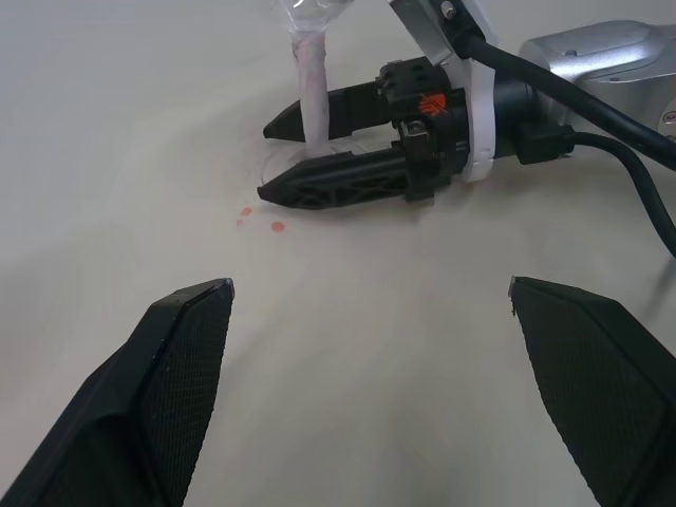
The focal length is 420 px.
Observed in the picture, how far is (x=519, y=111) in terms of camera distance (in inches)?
7.59

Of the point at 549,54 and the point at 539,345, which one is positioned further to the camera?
the point at 549,54

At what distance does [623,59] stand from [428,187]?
99 mm

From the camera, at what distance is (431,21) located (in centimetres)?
16.0

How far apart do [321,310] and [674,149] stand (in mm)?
151

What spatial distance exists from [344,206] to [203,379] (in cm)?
16.3

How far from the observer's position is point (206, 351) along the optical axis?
84 mm

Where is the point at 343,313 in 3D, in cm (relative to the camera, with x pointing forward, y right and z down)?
(18.9, 0.3, 2.6)

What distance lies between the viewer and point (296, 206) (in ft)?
0.720

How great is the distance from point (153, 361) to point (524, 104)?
193 mm

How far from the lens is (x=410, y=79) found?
0.201m

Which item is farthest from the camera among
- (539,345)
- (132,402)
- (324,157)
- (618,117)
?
(324,157)

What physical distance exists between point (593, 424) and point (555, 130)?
157 mm

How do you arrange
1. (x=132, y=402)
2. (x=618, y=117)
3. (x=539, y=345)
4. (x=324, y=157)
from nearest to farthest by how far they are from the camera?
1. (x=132, y=402)
2. (x=539, y=345)
3. (x=618, y=117)
4. (x=324, y=157)

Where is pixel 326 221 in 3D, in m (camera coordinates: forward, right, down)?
(0.227, -0.006, -0.019)

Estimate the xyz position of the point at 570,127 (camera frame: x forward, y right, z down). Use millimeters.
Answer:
(191, 108, -60)

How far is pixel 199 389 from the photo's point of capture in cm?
7.9

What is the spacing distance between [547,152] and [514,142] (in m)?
0.015

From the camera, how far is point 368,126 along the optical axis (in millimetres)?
250

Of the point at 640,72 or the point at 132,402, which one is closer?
the point at 132,402

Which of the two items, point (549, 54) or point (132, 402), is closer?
point (132, 402)

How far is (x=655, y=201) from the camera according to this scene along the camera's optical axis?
0.678ft

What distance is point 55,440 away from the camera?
0.182ft
